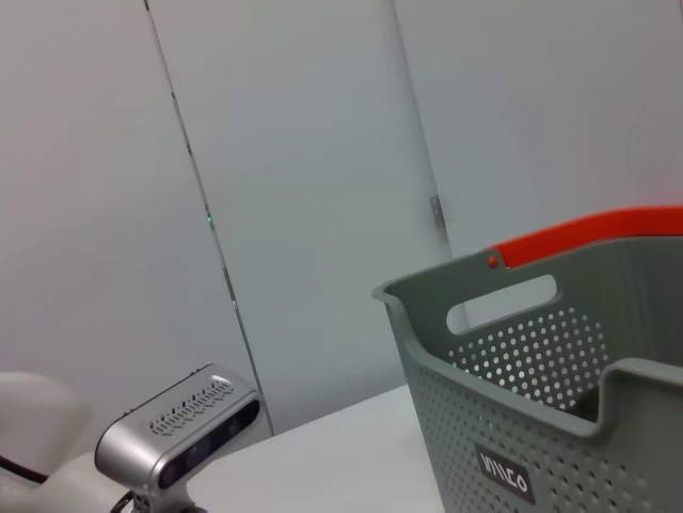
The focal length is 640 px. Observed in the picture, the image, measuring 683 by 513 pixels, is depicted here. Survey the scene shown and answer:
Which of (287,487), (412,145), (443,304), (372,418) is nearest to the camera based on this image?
(443,304)

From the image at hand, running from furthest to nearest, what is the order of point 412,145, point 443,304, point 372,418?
1. point 412,145
2. point 372,418
3. point 443,304

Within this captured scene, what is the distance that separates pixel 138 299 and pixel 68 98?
0.834ft

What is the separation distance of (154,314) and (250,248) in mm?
147

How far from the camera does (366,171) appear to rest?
861mm

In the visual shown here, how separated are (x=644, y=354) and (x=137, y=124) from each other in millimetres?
615

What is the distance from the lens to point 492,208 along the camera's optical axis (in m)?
0.775

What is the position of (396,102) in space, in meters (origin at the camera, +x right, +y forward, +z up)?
(0.064, 0.856, 0.207)

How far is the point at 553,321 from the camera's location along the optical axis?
576 mm

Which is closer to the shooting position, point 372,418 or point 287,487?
point 287,487

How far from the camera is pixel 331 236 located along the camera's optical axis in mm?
862

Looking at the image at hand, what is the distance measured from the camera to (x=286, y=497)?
63.5cm

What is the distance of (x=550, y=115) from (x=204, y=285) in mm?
464

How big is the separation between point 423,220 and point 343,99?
0.635 ft

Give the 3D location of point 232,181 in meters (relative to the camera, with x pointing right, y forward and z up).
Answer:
(-0.148, 0.827, 0.099)

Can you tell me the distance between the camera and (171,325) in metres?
0.831

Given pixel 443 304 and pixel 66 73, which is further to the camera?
pixel 66 73

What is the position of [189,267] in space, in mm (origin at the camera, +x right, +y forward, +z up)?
(-203, 828, -12)

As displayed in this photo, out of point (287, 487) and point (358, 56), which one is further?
point (358, 56)

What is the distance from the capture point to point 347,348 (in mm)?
885

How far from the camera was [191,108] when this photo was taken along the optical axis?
2.645 feet

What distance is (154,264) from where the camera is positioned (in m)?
0.818

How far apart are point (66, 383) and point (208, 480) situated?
231 millimetres
